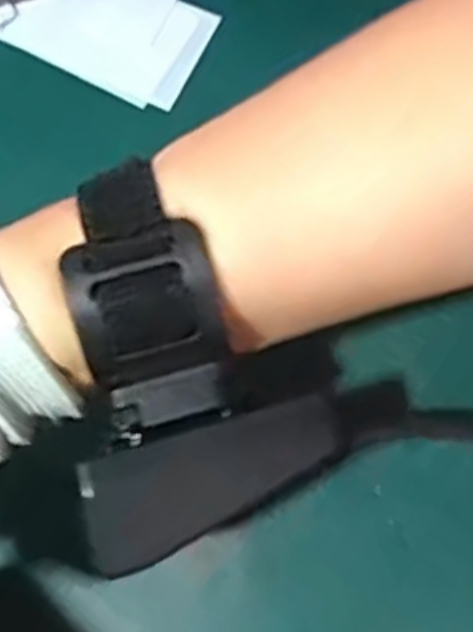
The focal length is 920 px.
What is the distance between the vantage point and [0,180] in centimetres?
34.0

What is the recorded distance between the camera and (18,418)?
23.2cm

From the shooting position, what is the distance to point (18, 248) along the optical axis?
22.6 centimetres

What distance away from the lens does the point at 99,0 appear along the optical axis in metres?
0.346

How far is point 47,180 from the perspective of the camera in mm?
340

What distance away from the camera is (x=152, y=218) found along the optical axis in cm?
22.3

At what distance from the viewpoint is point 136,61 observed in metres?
0.339

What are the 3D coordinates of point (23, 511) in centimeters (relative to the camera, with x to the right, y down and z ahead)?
(-7.0, 6.3, 30.7)

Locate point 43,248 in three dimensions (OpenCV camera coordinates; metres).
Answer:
(-0.047, -0.017, 0.223)

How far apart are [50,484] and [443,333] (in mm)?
139

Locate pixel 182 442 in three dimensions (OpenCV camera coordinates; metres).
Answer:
(-0.014, 0.032, 0.241)

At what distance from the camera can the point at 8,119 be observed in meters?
0.343

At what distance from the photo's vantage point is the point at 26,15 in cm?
34.8

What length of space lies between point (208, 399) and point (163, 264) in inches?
1.59

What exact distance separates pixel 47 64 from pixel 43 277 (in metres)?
0.153
